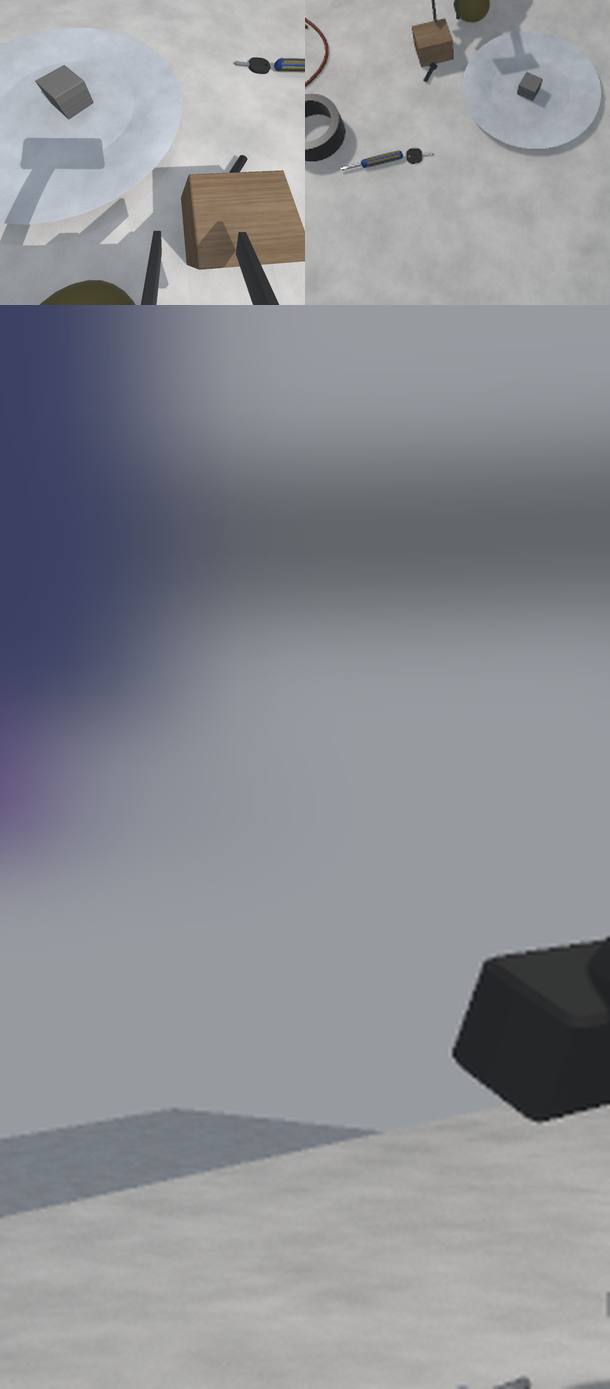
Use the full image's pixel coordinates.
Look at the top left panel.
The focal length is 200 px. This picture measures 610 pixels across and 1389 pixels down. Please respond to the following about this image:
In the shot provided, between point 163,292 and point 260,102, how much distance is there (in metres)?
0.21

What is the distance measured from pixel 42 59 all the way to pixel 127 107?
0.12 metres

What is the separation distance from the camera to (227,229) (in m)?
0.10

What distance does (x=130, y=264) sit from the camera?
148 millimetres

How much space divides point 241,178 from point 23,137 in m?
0.20

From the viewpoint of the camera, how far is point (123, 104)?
214 mm

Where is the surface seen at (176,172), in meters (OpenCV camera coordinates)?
(0.023, 0.018, 0.180)

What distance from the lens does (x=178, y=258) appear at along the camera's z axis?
0.15m

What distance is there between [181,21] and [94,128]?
0.724 ft

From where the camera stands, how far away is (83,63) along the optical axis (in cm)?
24.6

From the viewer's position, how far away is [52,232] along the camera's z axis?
0.16 m

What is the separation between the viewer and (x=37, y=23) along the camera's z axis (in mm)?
293

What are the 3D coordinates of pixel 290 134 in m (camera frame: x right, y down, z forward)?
(0.146, -0.019, 0.193)

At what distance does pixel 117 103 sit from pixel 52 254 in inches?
5.83

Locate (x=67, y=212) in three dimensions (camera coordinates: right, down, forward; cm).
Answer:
(-6.2, 4.5, 15.4)

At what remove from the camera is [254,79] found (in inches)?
9.13

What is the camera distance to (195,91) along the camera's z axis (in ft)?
0.74
